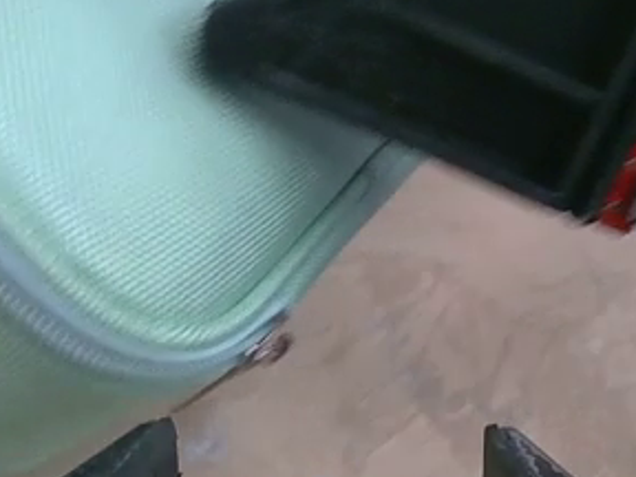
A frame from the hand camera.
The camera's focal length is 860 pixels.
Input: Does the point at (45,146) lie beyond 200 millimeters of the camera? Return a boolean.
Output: false
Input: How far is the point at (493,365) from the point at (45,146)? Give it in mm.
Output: ~286 millimeters
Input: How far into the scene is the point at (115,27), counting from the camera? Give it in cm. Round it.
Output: ~18 centimeters
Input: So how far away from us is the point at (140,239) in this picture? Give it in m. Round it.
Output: ~0.17 meters
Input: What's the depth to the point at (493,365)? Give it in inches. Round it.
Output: ~16 inches
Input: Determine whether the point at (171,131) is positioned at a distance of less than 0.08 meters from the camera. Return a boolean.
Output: false
